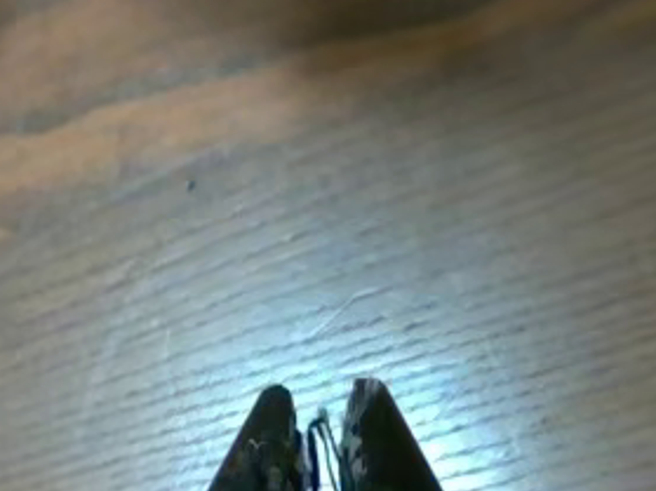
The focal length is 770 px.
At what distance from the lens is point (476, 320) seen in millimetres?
175

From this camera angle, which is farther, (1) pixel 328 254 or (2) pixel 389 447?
(1) pixel 328 254

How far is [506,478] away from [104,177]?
117 mm

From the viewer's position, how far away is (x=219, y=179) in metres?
0.173

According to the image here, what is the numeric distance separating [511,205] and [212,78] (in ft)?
0.236

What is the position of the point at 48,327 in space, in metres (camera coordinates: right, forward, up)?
(-0.068, 0.185, -0.020)

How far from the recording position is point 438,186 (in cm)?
16.9

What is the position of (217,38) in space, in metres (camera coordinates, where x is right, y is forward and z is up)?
(-0.025, 0.166, 0.046)

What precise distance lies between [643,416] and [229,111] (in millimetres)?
116

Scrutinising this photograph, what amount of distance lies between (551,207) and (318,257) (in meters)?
0.053

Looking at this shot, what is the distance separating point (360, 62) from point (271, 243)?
4.5cm

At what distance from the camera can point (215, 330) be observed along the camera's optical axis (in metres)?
0.181

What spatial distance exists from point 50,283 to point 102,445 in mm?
42

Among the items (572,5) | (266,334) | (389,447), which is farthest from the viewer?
(266,334)

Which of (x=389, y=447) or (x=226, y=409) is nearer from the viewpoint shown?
(x=389, y=447)

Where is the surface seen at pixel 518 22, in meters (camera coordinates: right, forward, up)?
(0.040, 0.160, 0.048)

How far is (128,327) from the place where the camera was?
183mm

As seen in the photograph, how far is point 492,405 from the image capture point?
179 mm

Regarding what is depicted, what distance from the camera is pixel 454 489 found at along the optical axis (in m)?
0.184

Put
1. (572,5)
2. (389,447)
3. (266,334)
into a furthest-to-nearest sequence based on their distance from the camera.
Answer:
(266,334) > (572,5) > (389,447)

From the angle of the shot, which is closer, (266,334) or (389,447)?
(389,447)

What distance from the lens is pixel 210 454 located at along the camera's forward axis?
189mm

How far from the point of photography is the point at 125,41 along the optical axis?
0.168m
